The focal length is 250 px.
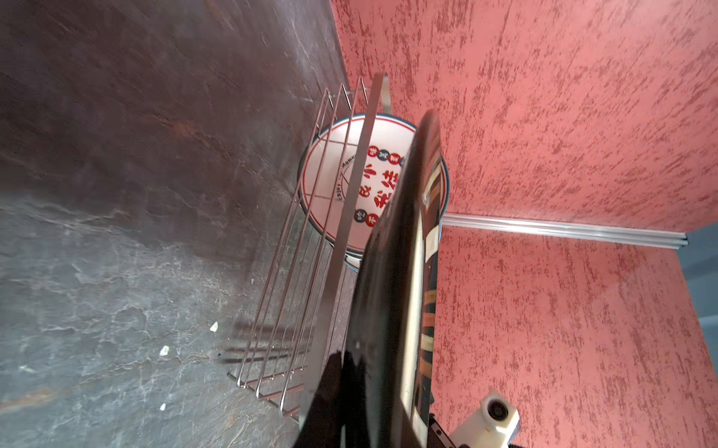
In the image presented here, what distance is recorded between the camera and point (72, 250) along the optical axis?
0.14m

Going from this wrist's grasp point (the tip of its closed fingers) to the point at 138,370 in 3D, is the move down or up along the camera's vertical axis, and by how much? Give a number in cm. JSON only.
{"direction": "down", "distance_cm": 4.8}

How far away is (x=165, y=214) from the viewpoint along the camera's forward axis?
18.7cm

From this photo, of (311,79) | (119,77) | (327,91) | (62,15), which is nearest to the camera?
(62,15)

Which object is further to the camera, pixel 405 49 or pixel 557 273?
pixel 557 273

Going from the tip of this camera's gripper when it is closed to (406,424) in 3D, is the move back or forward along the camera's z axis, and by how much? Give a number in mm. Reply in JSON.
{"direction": "back", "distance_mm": 35}

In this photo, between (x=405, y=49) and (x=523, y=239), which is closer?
(x=405, y=49)

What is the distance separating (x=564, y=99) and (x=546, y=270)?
54.6cm

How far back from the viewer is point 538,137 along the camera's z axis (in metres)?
0.57

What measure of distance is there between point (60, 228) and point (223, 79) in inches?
6.24

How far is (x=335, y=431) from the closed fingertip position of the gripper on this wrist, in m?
0.03

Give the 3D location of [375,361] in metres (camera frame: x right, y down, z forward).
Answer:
(0.005, 0.032, 0.062)

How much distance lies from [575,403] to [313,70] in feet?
3.20

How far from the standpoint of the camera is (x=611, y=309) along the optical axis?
74.2cm

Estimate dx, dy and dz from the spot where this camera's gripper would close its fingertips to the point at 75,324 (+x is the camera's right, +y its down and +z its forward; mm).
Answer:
(-160, 3, 50)

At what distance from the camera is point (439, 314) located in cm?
82.8

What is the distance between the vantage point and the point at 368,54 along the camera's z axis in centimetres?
50.2

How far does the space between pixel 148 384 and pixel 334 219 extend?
8.64 inches

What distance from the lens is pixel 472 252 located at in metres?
0.89

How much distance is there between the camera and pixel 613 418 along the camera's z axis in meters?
0.64

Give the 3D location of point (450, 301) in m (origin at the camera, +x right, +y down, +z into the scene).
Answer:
(0.314, 0.246, 0.840)

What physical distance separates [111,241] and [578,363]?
1.01 metres

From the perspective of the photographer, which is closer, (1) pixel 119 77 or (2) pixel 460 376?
(1) pixel 119 77

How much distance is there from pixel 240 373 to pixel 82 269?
19.2 cm

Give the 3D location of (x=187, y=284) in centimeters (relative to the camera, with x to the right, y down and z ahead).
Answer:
(-14.1, 4.8, 21.0)

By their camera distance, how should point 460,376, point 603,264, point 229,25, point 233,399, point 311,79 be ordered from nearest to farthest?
1. point 229,25
2. point 233,399
3. point 311,79
4. point 460,376
5. point 603,264

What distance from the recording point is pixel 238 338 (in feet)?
0.91
